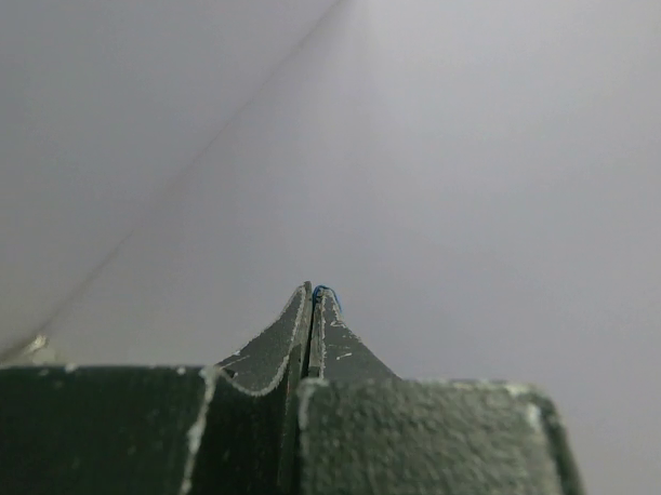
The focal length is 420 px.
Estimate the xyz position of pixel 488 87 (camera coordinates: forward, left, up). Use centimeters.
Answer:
(65.7, -24.7, 25.2)

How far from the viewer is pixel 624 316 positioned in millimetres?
677

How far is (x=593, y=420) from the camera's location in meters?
0.722

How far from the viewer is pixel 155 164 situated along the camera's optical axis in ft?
2.116

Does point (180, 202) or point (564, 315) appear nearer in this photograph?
point (564, 315)

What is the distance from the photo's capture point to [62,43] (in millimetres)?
367

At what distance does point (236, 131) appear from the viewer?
2.375ft

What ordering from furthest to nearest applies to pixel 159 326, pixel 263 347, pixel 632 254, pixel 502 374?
pixel 159 326 > pixel 502 374 > pixel 632 254 > pixel 263 347

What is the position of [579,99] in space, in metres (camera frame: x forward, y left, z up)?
(0.628, -0.375, 0.223)

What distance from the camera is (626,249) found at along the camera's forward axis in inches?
25.87

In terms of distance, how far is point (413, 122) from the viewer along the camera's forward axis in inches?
27.05

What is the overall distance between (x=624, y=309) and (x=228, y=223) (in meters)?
0.678

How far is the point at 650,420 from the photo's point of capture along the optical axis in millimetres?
708

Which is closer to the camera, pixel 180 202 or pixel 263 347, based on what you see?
pixel 263 347

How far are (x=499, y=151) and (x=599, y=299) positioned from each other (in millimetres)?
292

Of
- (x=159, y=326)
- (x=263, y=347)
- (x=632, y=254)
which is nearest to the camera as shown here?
(x=263, y=347)

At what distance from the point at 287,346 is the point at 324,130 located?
65.4 cm

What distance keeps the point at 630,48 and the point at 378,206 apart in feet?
1.408

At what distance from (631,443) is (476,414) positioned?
922 millimetres

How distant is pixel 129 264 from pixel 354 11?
0.588 meters

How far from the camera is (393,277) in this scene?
0.735 m

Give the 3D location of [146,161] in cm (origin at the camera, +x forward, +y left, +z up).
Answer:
(61.7, 26.8, 12.6)

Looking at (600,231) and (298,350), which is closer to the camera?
(298,350)
